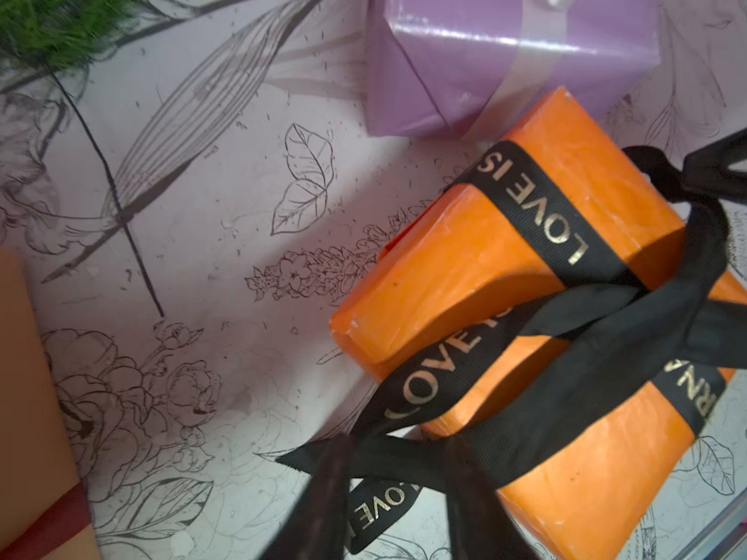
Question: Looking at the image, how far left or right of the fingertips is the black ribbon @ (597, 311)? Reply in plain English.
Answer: Something like 3 in right.

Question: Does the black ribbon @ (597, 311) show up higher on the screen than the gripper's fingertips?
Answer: Yes.

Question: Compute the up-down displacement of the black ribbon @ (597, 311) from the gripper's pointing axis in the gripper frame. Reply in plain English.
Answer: Estimate: 1 in up.

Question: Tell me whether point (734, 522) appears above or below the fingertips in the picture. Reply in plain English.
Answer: In the picture, point (734, 522) is below the fingertips.

